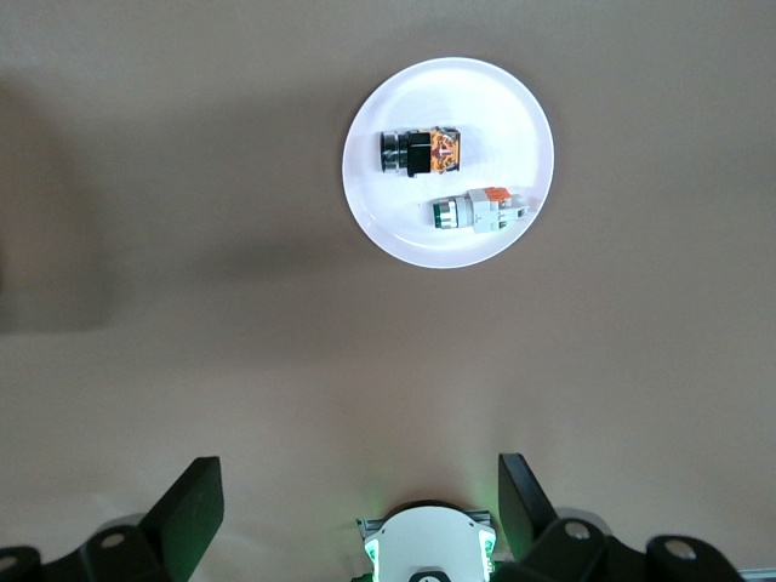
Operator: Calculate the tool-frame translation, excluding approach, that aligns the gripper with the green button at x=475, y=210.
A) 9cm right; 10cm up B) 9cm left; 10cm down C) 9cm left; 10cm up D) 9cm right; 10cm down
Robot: A
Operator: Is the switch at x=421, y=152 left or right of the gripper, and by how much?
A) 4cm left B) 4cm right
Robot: B
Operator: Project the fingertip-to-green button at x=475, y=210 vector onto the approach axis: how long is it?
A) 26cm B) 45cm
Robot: A
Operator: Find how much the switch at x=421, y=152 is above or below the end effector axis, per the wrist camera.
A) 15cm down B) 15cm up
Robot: B
